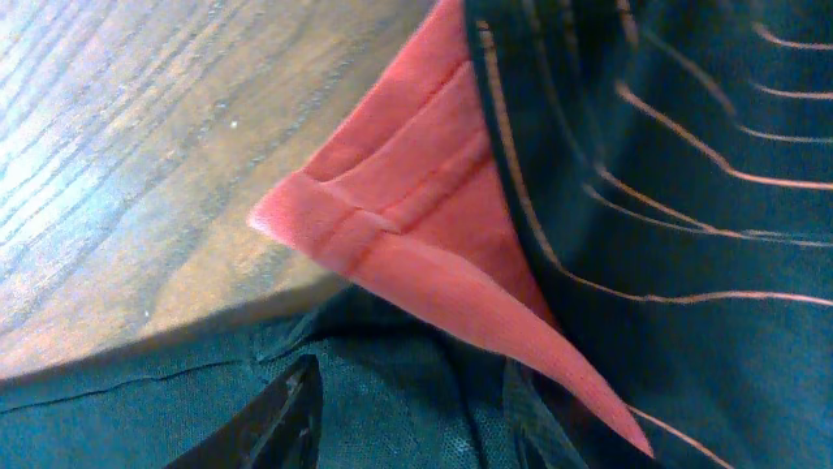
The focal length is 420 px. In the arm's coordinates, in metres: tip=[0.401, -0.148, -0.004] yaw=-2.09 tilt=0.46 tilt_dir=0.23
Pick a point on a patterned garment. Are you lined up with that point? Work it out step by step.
Patterned garment: at (678, 196)
Going straight down, the gripper lands at: (426, 368)
Error right in the picture ≈ 0.053 m
Error up in the picture ≈ 0.043 m
Picture right, in the arm's axes = (cos(yaw), sin(yaw)) = (cos(-2.09), sin(-2.09)) = (-0.496, -0.868)
Picture up, in the arm's axes = (-sin(yaw), cos(yaw)) = (0.868, -0.496)
Move = error right × picture right + error up × picture up = 0.053 × (-0.496, -0.868) + 0.043 × (0.868, -0.496) = (0.011, -0.067) m
Target = tip + move = (0.401, -0.148) + (0.011, -0.067) = (0.412, -0.215) m
Distance to move = √(0.011² + (-0.067)²) = 0.068 m
Lined up (within 0.02 m)? 0.068 ≥ 0.02, so no
